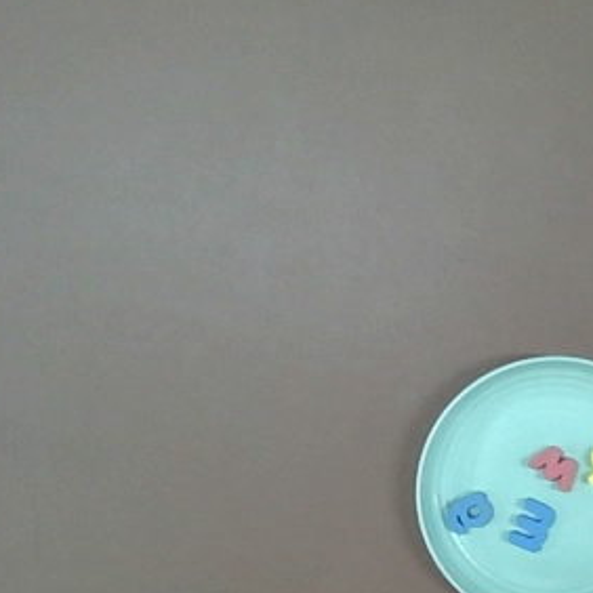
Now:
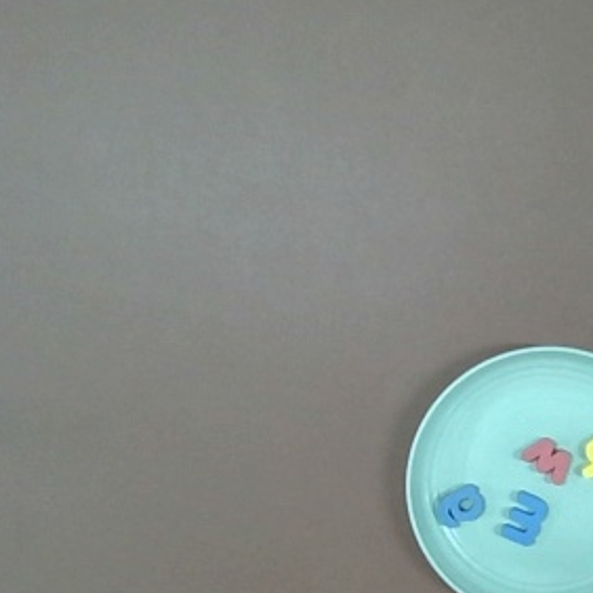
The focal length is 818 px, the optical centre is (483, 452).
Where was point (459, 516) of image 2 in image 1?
[468, 522]
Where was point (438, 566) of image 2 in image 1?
[447, 572]
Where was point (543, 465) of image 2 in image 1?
[550, 473]
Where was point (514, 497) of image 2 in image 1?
[521, 504]
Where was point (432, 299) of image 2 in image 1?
[441, 310]
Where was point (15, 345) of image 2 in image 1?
[36, 354]
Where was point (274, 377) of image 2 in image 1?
[287, 386]
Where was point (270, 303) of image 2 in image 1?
[284, 314]
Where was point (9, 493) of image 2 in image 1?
[27, 498]
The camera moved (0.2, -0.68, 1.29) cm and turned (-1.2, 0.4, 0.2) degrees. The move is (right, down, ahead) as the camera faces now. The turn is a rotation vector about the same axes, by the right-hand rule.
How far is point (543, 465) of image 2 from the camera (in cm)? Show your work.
Same point in image 1: (550, 473)
Lens distortion: small
Corrected for the turn = (550, 473) rotated by (1.2, -0.4, -0.2) degrees = (544, 456)
Shift in y = 456 − 465 = -9 px, too small to triangulate
Depth ≈ 59.1 cm
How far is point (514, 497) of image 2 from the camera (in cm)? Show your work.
Same point in image 1: (521, 504)
Lens distortion: small
Corrected for the turn = (521, 504) rotated by (1.2, -0.4, -0.2) degrees = (515, 487)
Shift in y = 487 − 497 = -10 px
Pixels from centre = 487 − 452 = 35 px
Depth = (focal length × move down − pixels from centre × move ahead) / shift = (818 × (-0.68) − 35 × 1.29) / (-10) = (-556.24 − 45.15) / (-10) = -601.39 / (-10) = 60.1 cm
